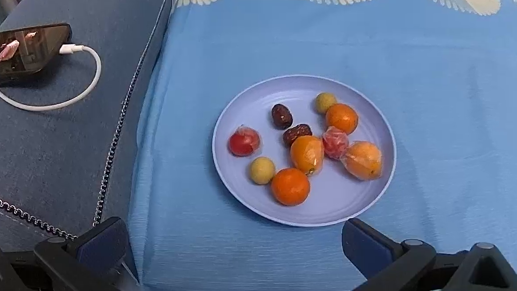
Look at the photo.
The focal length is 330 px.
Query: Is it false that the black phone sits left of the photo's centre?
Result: No
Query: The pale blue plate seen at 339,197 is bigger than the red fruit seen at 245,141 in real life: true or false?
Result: True
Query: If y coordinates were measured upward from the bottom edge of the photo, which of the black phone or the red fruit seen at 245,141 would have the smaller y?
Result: The red fruit
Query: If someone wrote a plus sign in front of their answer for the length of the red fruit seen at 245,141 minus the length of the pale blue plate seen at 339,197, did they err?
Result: Yes
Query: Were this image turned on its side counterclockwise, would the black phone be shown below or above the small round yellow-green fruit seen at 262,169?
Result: Below
